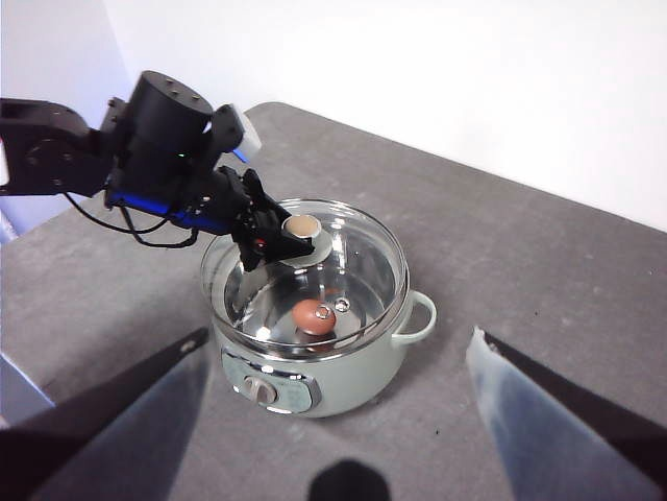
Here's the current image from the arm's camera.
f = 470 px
How far ahead of your fingertips is the pot located at <343, 381>, counting only the way the gripper faces?
Options: 0.509m | 0.177m | 0.864m | 0.300m
Answer:
0.300m
Say how far the tool tip is from the egg located at <315, 315>.
Options: 0.128m | 0.295m | 0.448m | 0.194m
Answer:
0.448m
Vertically, in the gripper's view, how far is the pot located at <343, 381> from the jaws' center line?
Options: down by 0.240m | up by 0.240m
Answer:
down by 0.240m
